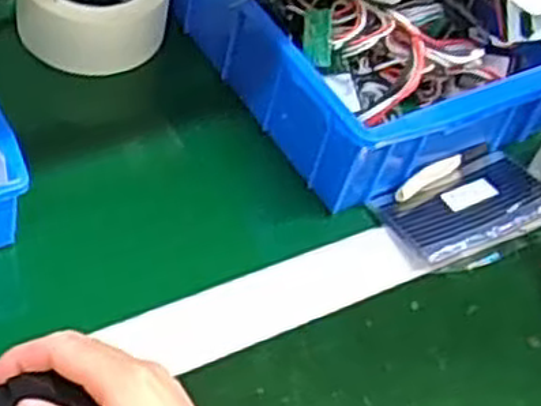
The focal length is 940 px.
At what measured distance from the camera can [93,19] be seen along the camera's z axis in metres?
0.627

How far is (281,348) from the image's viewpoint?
21.39 inches

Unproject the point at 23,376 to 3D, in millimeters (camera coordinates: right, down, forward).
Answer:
(-122, 86, 456)

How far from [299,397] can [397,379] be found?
0.061 metres

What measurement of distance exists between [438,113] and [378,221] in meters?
0.086

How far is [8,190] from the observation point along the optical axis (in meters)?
0.514

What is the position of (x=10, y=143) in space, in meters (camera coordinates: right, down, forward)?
(-0.151, -0.034, 0.528)

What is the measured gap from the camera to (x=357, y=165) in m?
0.586

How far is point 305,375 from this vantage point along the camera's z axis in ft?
1.771

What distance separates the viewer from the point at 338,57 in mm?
601

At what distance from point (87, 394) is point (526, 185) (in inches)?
13.17

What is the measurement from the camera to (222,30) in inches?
25.70

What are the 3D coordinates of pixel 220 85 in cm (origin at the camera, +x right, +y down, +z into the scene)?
(-3.7, -8.5, 67.8)

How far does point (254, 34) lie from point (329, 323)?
0.196 m

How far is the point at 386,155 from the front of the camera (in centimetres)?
59.8

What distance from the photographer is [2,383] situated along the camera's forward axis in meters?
0.456
